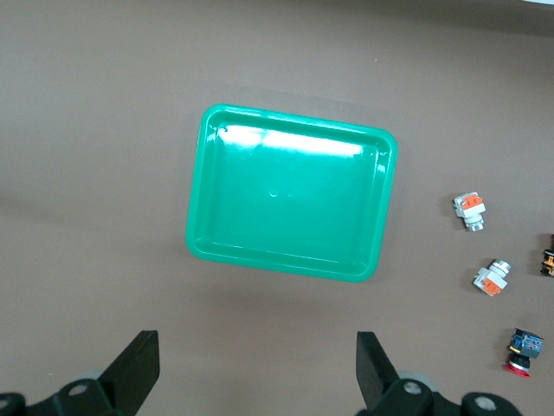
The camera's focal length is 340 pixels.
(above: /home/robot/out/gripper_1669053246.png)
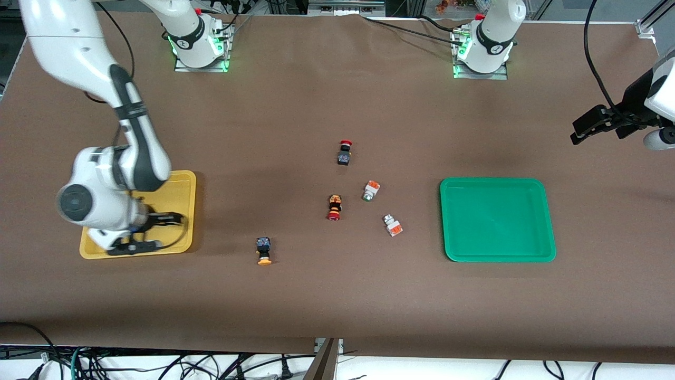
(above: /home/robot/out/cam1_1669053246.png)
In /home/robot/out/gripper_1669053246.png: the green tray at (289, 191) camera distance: 58.8 centimeters
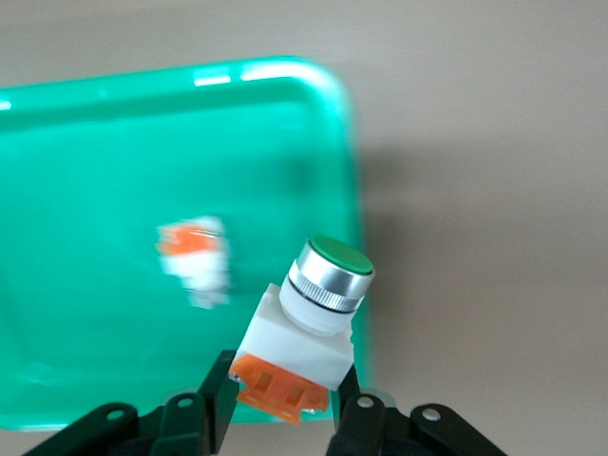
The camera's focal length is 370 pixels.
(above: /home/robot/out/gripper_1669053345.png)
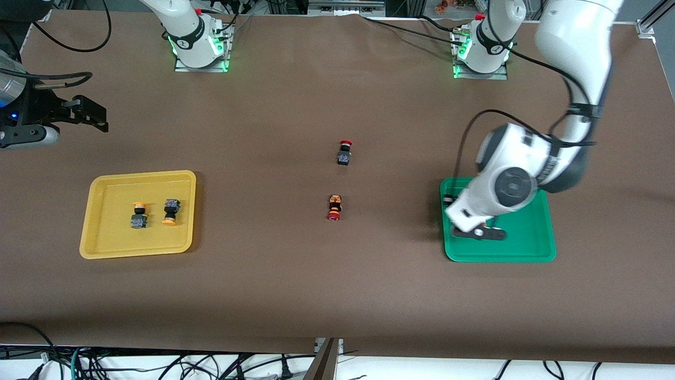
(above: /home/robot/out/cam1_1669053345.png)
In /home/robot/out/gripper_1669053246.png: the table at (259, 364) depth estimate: 62.0 centimeters
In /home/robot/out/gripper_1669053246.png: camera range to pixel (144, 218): 59.4 centimeters
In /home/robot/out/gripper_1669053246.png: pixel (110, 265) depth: 60.2 centimeters
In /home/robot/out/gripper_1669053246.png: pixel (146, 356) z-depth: 13.7 centimeters
